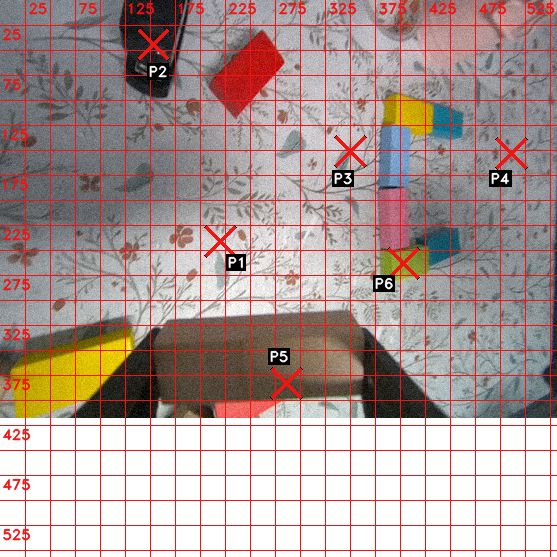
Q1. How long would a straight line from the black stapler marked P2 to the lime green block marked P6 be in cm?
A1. Approx. 28.2 cm

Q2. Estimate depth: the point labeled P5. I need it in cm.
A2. Approx. 8.2 cm

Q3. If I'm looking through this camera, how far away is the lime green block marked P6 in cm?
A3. Approx. 26.3 cm

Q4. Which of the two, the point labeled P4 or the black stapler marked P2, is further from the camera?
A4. The point labeled P4

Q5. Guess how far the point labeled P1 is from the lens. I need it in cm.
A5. Approx. 18.5 cm

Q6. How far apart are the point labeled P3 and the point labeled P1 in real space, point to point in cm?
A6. Approx. 15.7 cm

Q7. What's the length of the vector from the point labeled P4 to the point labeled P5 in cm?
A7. Approx. 49.3 cm

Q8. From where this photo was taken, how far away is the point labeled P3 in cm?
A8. Approx. 24.6 cm

